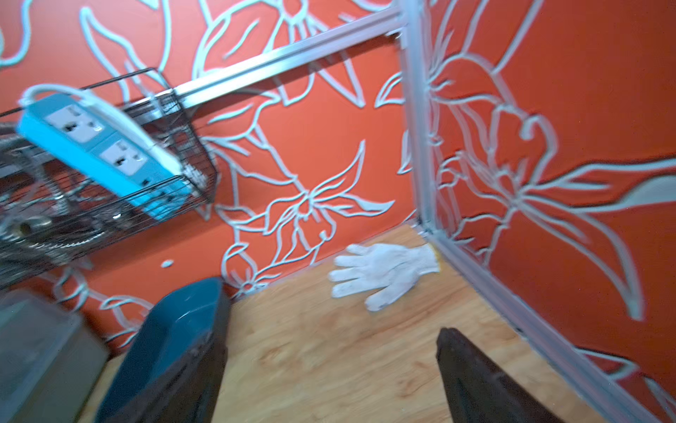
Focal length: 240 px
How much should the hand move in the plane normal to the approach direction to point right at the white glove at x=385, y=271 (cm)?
right: 10.3cm / down: 22.7cm
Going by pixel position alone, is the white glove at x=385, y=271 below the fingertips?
no
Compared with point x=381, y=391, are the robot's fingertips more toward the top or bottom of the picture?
top
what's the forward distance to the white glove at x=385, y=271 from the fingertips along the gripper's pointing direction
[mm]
about 300mm
